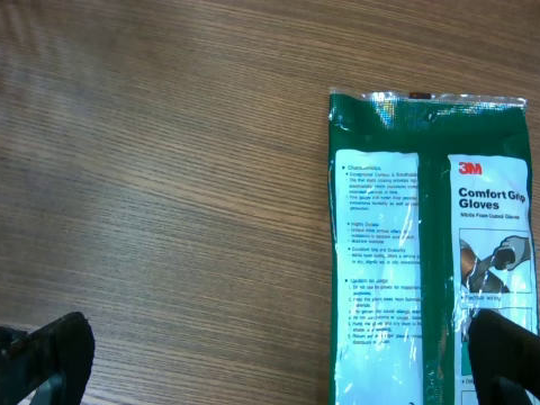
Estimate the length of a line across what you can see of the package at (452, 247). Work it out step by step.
Actual size ≈ 12.7 cm
Edges: (333, 248), (533, 247)
Size in the image = √((533 − 333)² + (248 − 247)²) = 200 px
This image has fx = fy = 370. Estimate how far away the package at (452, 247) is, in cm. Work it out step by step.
Distance = focal length × actual size ÷ size in the image = 370 × 12.7 ÷ 200 = 23.5 cm
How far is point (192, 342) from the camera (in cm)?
22.2
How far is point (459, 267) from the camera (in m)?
0.220
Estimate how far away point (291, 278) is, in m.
0.230
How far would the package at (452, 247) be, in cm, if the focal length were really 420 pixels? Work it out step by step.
Distance = focal length × actual size ÷ size in the image = 420 × 12.7 ÷ 200 = 26.7 cm
